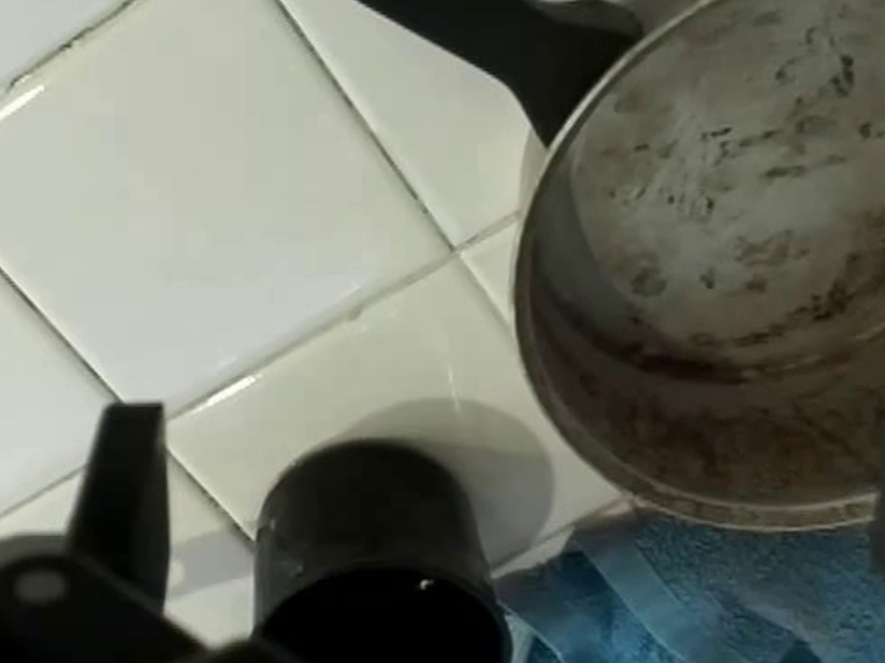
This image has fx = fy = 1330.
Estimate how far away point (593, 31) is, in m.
0.300
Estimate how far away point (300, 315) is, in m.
0.393
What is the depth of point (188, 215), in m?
0.374
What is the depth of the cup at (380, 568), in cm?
38.7
